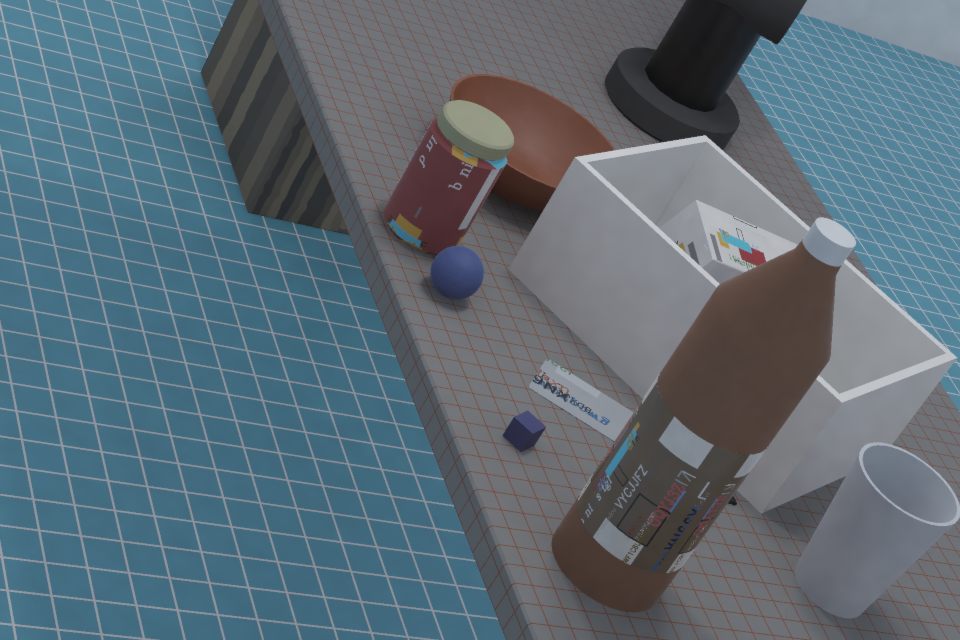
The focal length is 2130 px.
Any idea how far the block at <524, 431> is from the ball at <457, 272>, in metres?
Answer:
approx. 0.17m
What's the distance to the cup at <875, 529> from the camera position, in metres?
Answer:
approx. 1.55m
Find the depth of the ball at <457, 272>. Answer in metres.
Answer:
approx. 1.68m
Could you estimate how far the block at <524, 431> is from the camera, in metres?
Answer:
approx. 1.58m
